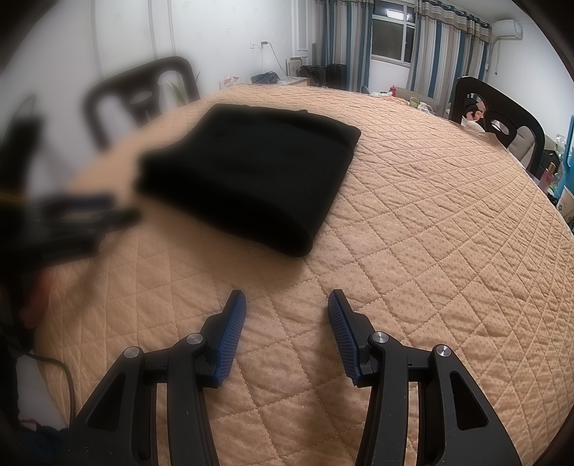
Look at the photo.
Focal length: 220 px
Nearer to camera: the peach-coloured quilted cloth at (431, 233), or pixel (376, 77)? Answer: The peach-coloured quilted cloth at (431, 233)
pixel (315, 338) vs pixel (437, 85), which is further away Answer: Pixel (437, 85)
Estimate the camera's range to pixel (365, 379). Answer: Approximately 6.3 centimeters
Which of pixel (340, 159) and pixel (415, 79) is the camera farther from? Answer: Pixel (415, 79)
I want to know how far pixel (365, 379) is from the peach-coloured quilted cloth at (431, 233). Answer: Approximately 14.3 centimeters
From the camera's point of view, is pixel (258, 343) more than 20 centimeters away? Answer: No
